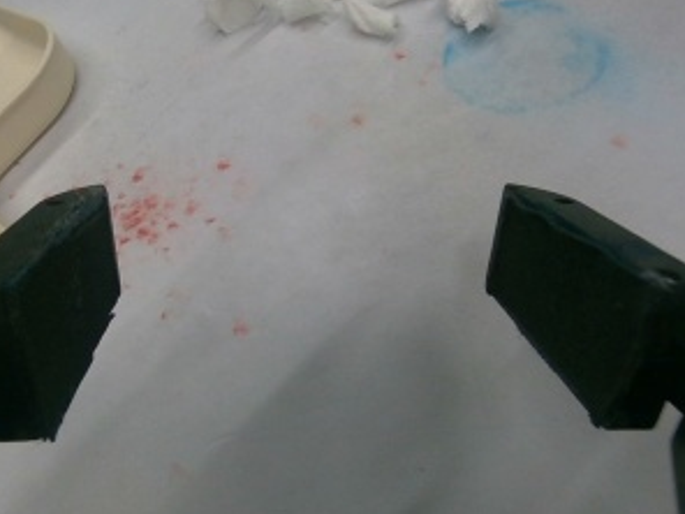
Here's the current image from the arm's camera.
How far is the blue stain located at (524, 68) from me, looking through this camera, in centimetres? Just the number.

15.0

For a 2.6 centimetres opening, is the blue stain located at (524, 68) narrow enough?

No.

